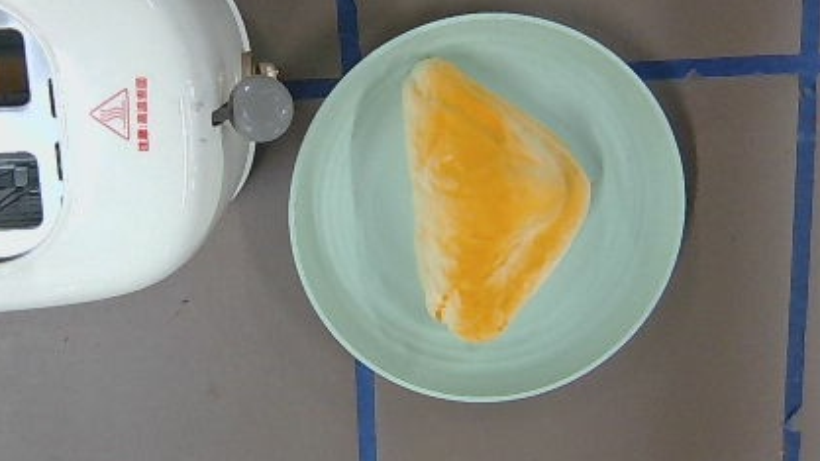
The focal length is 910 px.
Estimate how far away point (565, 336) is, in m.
0.48
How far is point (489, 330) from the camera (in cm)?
46.1
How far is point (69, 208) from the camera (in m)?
0.31
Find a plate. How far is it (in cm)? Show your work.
Position in the image: (626, 281)
Edges: (289, 207), (685, 207)
Span in the image = 685 - 289 = 396 px
Real span: about 20.1 cm
Depth = focal length * real span / span in the image = 910 * 20.1 / 396 = 46.2 cm
